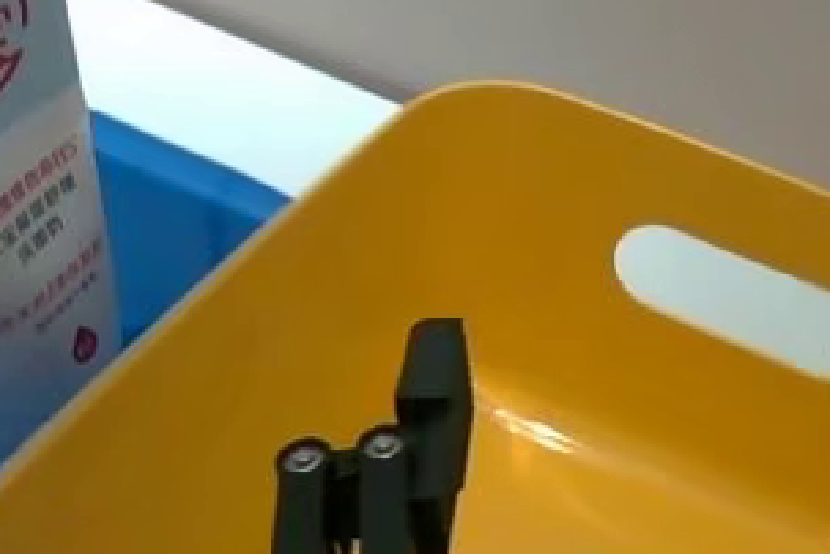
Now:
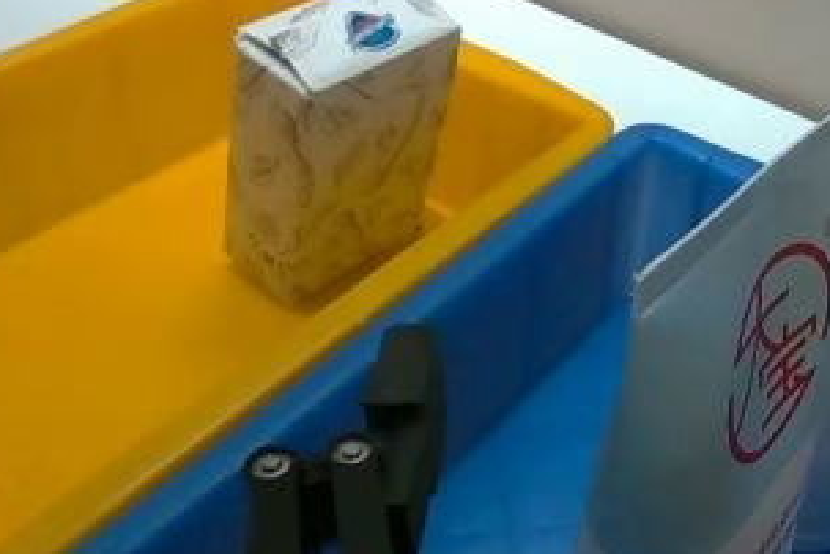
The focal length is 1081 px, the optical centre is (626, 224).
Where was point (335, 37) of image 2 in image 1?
out of view
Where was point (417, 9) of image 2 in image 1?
out of view
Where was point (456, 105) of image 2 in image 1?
out of view
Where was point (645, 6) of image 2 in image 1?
out of view
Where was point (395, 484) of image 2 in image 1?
on the gripper
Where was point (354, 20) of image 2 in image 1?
out of view
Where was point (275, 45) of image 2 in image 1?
out of view
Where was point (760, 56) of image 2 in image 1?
out of view
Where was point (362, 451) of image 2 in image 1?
on the gripper
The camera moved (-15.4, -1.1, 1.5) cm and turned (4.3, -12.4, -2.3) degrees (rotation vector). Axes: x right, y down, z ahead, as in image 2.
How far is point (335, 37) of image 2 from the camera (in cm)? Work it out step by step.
Match in image 1: out of view, so can't triangulate
Depth ~ 29.8 cm
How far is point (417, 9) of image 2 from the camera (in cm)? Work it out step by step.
Match in image 1: out of view, so can't triangulate
Depth ~ 31.7 cm
